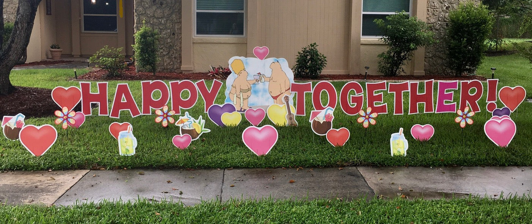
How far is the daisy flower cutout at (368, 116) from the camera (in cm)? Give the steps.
Edge pixels: (358, 114), (378, 114)
Real size ≈ 25.6 cm
Size in the image = 378 - 358 = 20 px
Focal length ≈ 460 px
Depth = focal length × real size / size in the image = 460 × 25.6 / 20 = 588.8 cm
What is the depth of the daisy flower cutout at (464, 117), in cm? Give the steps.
Edge pixels: (465, 107), (465, 127)
Real size ≈ 26.7 cm
Size in the image = 127 - 107 = 20 px
Depth = focal length × real size / size in the image = 460 × 26.7 / 20 = 614.1 cm
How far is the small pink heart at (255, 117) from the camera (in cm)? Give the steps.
Edge pixels: (244, 115), (265, 115)
Real size ≈ 28.7 cm
Size in the image = 265 - 244 = 21 px
Depth = focal length × real size / size in the image = 460 × 28.7 / 21 = 628.7 cm
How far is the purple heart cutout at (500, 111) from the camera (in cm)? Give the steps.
Edge pixels: (491, 113), (511, 111)
Real size ≈ 26.2 cm
Size in the image = √((511 - 491)² + (113 - 111)²) = 20 px
Depth = focal length × real size / size in the image = 460 × 26.2 / 20 = 602.6 cm
